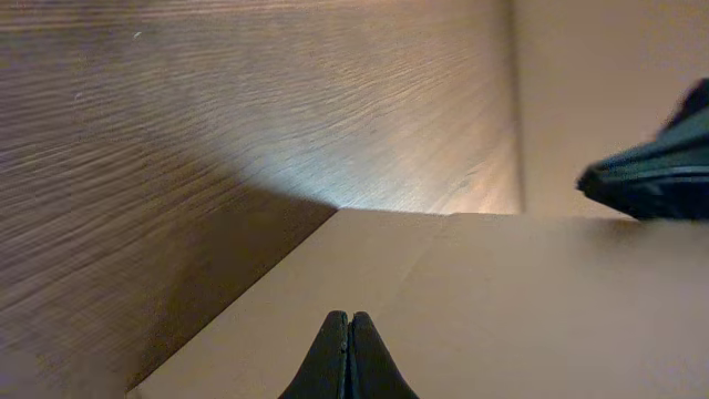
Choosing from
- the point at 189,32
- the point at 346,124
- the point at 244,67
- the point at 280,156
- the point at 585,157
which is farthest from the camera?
the point at 585,157

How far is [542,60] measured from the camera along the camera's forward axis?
0.818 metres

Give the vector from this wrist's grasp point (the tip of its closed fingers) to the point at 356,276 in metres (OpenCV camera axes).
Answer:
(0.001, 0.012, 0.123)

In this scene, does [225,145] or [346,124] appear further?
[346,124]

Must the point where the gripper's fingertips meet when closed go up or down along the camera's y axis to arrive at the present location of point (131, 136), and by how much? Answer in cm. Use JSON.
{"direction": "up", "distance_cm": 6.5}

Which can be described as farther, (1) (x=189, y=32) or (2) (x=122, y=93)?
(1) (x=189, y=32)

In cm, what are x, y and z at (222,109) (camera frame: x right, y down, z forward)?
(-8.0, -5.5, 21.5)

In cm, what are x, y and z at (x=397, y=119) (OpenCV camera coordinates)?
(4.3, -8.6, 38.0)

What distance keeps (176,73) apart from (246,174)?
0.229ft

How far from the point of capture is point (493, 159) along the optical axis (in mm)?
675

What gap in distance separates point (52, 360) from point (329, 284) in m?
0.133

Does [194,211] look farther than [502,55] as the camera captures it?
No

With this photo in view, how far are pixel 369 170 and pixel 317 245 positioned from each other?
10.9 cm

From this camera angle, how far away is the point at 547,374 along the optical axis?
0.132m

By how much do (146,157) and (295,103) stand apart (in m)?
0.113

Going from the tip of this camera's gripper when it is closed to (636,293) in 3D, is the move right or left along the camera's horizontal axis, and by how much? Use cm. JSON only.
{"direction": "right", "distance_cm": 12.3}

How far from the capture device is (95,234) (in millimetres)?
165

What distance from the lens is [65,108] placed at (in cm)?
15.5

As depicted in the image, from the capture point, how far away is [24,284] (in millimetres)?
146

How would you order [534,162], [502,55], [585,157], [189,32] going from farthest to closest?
[534,162]
[585,157]
[502,55]
[189,32]

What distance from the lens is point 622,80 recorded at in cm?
75.9

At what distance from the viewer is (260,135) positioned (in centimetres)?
23.9

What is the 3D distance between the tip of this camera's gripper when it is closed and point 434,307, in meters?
0.094

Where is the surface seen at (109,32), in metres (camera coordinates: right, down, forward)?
(-0.116, -0.079, 0.166)

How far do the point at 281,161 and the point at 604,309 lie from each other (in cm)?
20.3

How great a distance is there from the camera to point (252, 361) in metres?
0.175
